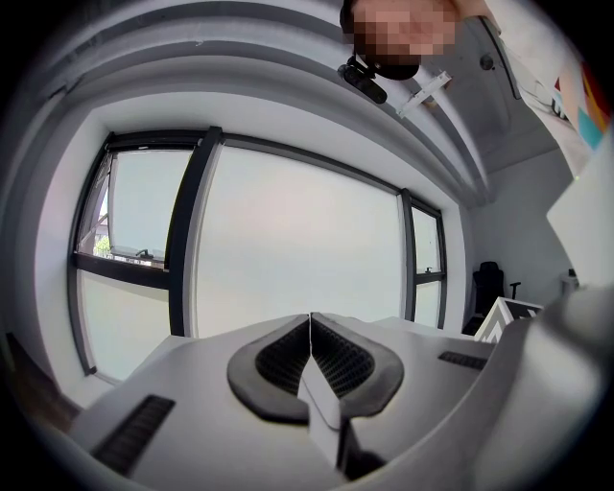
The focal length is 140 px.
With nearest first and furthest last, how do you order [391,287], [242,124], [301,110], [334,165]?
[301,110], [242,124], [334,165], [391,287]

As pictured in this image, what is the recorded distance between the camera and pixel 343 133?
0.728m

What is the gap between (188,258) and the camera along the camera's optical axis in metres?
0.572

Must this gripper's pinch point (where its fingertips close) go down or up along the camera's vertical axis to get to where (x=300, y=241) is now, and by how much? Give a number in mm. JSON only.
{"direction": "up", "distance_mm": 73}

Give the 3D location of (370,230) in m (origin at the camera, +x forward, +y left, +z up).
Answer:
(1.080, -0.492, 0.109)

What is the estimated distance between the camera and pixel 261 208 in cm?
78.8

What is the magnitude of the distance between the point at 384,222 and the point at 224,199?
3.958 ft

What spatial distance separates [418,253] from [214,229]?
175.5cm

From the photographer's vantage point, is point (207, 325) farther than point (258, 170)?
No

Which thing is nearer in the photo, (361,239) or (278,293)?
(278,293)

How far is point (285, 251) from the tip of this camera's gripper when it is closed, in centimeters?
71.0

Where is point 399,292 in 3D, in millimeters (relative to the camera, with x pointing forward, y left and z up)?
(1142, -821, -428)

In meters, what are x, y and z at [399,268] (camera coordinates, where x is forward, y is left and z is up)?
(1.173, -0.825, -0.213)

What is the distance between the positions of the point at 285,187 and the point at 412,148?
1172mm

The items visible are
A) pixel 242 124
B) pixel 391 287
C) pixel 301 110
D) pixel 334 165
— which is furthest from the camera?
pixel 391 287

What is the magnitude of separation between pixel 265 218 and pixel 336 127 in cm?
66.6

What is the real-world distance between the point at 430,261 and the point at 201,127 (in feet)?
7.890

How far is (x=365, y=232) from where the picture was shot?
1.055 m

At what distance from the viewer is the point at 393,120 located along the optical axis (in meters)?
0.756

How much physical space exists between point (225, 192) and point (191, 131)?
0.504m

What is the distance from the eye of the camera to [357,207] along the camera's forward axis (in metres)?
1.059

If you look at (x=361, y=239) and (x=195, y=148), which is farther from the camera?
(x=361, y=239)

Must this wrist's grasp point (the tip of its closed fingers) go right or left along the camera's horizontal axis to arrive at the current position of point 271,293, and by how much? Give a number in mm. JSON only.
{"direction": "left", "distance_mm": 202}

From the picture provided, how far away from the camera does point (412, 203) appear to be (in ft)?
4.232

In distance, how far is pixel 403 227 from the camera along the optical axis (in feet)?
4.058

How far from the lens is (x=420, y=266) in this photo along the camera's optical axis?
4.233ft

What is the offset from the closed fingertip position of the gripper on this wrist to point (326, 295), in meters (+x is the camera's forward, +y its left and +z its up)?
(0.757, -0.108, -0.267)
